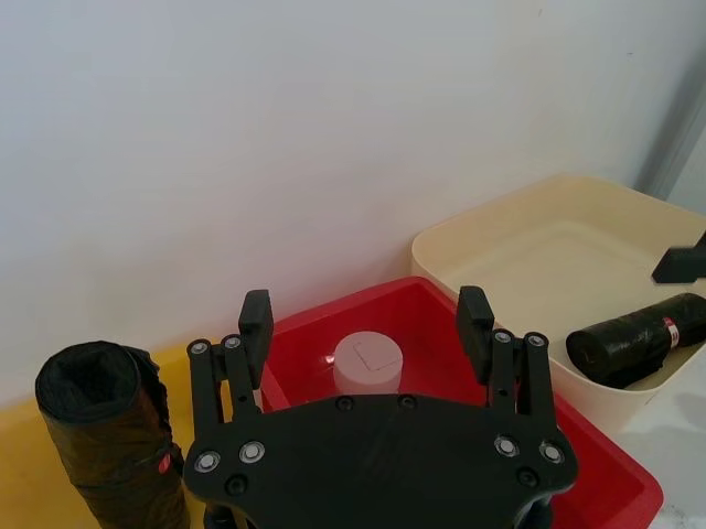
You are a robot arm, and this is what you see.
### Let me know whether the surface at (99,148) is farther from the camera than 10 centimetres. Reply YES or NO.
YES.

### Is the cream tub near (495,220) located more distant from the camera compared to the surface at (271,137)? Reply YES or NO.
YES.

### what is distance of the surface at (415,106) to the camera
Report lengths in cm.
38.4 centimetres.

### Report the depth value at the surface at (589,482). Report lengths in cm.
29.1 centimetres.

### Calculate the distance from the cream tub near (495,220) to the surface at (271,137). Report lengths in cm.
34.5 centimetres.

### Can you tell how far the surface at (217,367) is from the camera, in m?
0.148 metres.

